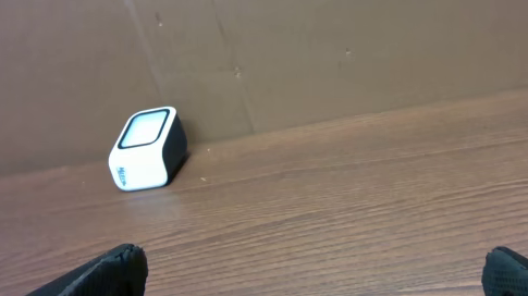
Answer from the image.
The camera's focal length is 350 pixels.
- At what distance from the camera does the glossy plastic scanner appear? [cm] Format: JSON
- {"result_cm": 52.7}
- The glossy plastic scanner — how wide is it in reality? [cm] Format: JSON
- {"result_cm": 11.9}
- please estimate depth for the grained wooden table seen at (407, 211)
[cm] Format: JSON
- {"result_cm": 38.0}
